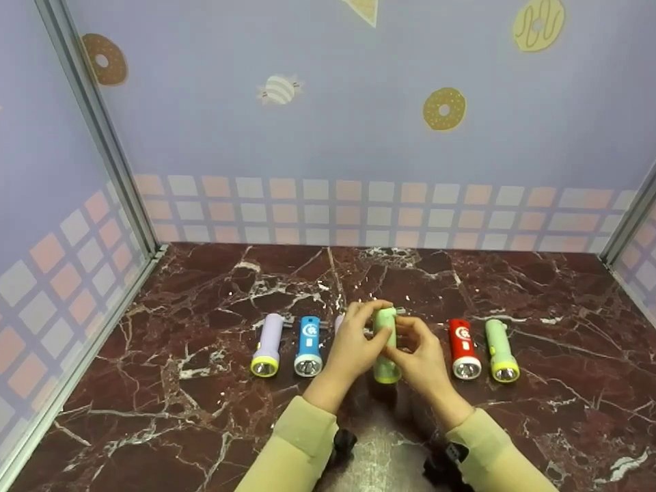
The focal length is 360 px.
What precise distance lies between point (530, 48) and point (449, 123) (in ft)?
0.626

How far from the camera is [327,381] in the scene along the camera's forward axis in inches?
19.36

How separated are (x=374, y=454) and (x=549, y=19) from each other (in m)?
0.798

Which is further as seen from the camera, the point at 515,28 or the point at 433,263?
the point at 433,263

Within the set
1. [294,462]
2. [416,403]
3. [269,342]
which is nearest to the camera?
[294,462]

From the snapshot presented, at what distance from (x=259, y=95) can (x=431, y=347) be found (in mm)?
581

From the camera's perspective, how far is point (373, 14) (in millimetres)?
641

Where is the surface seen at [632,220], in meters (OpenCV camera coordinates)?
(0.746, -0.064, 0.823)

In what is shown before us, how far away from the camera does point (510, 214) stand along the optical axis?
868mm

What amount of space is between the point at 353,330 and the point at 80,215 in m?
0.607

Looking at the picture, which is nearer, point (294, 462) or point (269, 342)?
point (294, 462)

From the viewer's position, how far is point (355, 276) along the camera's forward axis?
83.8 cm

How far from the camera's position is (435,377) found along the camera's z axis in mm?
500

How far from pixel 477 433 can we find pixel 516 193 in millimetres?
595

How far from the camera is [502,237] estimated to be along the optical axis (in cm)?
91.1

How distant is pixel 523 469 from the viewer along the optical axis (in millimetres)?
435

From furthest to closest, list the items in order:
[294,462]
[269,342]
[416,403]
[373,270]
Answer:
1. [373,270]
2. [269,342]
3. [416,403]
4. [294,462]

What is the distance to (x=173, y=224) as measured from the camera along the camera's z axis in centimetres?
94.6

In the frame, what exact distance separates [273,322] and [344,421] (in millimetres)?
225

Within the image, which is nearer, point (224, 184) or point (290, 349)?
point (290, 349)

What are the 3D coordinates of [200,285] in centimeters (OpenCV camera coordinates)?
(-28.3, 9.0, 82.4)

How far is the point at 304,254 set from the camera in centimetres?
90.2

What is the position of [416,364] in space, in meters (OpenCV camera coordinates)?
(0.131, 0.175, 0.515)
